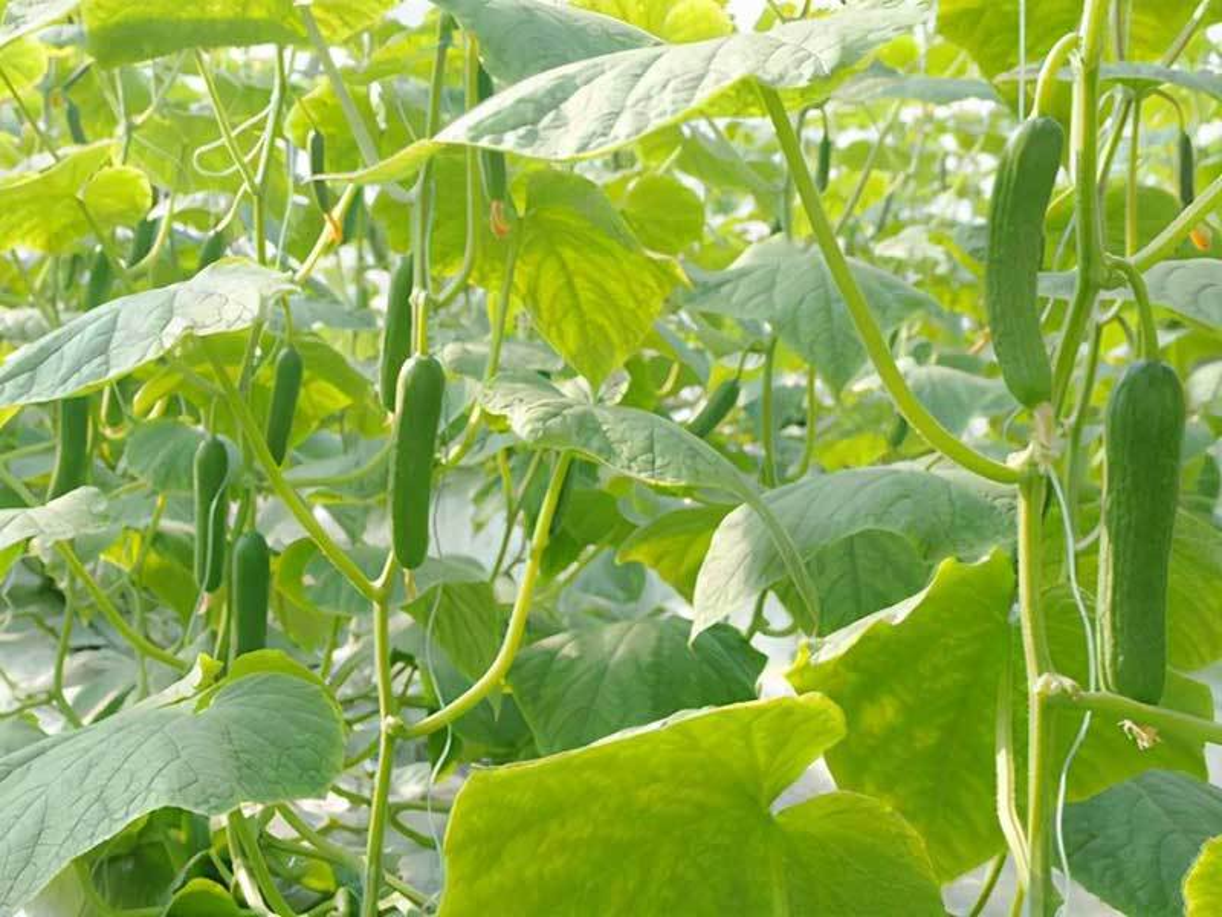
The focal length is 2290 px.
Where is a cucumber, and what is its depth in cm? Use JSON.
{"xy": [1138, 529], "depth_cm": 97.0}
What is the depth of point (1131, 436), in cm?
97.2
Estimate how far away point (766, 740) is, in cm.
105.8
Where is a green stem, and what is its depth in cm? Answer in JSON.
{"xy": [866, 315], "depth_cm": 103.2}
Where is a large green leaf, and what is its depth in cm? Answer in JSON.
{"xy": [955, 702], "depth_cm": 123.7}
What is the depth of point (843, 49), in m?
0.928
